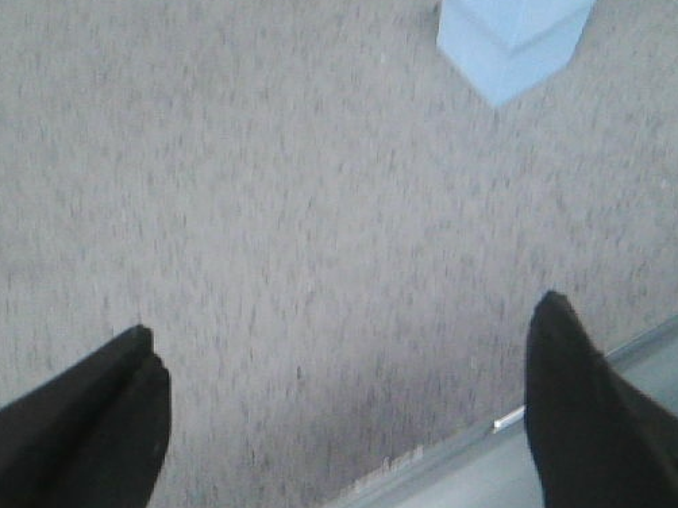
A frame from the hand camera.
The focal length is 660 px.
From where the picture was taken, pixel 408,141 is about 15.2 inches away.
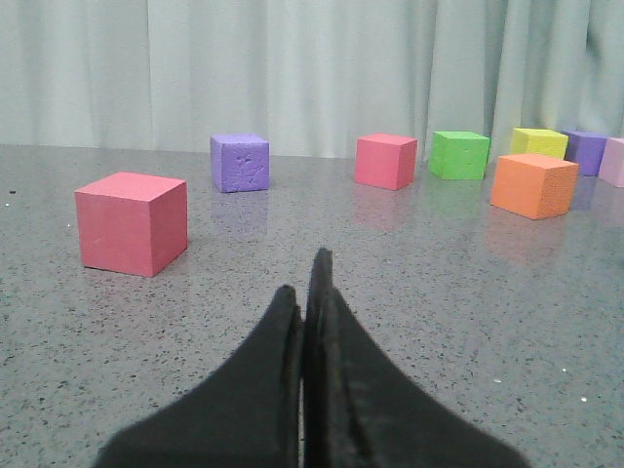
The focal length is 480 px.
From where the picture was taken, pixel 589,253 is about 17.3 inches away.
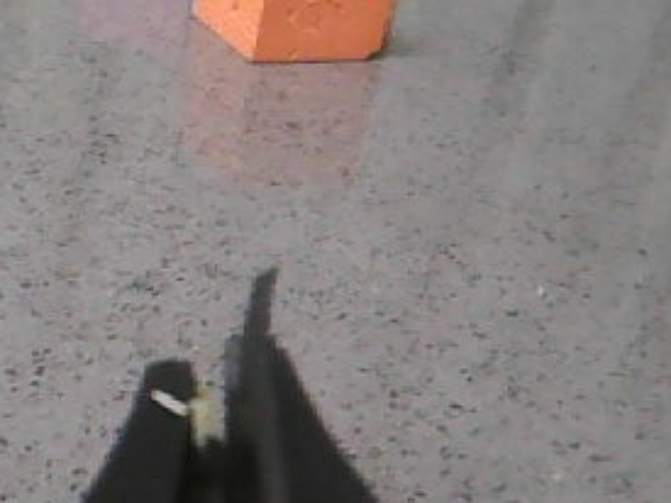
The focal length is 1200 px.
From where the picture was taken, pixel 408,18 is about 23.0 inches away.
